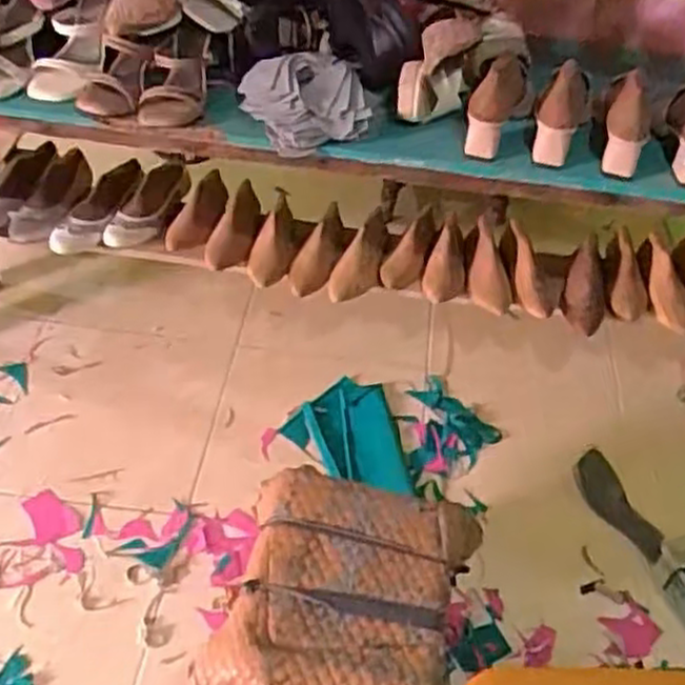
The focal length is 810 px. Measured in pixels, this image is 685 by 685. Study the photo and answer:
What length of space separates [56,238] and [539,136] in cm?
93.6

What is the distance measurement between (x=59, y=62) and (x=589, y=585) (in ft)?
4.021

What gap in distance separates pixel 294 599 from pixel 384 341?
2.485 feet

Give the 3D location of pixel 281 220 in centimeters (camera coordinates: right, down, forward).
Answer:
(-12.5, -25.4, 167.1)

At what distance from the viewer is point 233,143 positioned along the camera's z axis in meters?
1.203

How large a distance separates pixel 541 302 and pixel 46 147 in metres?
1.029

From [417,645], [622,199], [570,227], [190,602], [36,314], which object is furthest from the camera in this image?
[570,227]

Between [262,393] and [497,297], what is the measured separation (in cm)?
51.6

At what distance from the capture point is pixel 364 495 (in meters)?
1.190

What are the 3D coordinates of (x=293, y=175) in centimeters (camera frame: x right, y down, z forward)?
(-11.9, -40.5, 194.1)

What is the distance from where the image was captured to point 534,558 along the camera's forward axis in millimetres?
1477

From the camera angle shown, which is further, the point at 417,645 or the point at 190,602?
the point at 190,602

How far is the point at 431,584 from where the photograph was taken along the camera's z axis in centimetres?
109.8

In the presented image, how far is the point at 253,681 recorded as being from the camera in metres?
1.005

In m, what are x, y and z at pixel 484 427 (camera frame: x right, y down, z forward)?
(0.286, 0.170, 1.618)

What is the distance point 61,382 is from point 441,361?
2.574ft

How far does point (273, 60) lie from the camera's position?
4.031ft

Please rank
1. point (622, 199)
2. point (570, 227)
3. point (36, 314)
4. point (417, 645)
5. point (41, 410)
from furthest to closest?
point (570, 227)
point (36, 314)
point (41, 410)
point (622, 199)
point (417, 645)

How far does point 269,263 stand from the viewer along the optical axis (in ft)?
5.452

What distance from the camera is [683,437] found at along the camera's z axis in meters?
1.633

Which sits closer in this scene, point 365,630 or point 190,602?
point 365,630

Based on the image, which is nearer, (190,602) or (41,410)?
(190,602)

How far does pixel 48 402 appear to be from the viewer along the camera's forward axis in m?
1.630
